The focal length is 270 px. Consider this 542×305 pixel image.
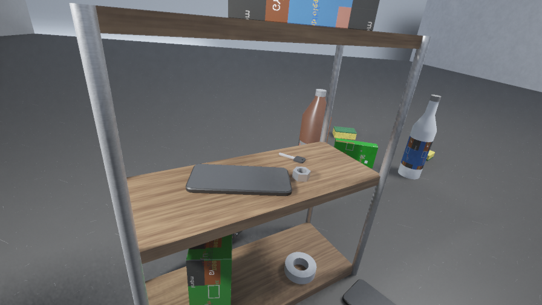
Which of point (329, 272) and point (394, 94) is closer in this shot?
point (329, 272)

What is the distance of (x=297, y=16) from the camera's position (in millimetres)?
341

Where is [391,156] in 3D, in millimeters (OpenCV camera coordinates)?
(203, 7, 452)

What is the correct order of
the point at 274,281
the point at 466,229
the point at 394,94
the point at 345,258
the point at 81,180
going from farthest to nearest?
the point at 394,94 → the point at 81,180 → the point at 466,229 → the point at 345,258 → the point at 274,281

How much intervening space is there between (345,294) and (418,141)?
0.63m

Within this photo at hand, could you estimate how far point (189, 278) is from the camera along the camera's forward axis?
385 millimetres

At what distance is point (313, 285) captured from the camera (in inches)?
20.77

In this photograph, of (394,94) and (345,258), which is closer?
(345,258)

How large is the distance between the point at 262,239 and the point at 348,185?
282 mm

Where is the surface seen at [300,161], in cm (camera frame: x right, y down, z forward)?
(5.5, 1.6, 49.4)

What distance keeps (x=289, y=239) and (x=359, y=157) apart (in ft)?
1.73

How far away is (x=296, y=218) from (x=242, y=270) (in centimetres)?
23.6

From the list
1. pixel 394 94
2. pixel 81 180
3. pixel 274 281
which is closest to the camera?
pixel 274 281

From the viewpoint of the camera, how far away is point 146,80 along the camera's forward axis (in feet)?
6.73

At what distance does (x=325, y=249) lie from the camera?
2.023 ft

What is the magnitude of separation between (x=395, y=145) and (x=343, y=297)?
1.014 feet

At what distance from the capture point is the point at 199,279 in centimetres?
38.9

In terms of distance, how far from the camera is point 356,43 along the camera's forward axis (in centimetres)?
31.7

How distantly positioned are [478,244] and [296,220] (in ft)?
1.56

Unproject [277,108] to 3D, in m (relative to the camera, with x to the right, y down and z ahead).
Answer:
(0.039, -0.271, 1.656)

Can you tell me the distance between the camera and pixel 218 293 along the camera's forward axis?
1.333ft

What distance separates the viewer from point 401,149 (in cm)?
123.4

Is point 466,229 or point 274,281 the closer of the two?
point 274,281
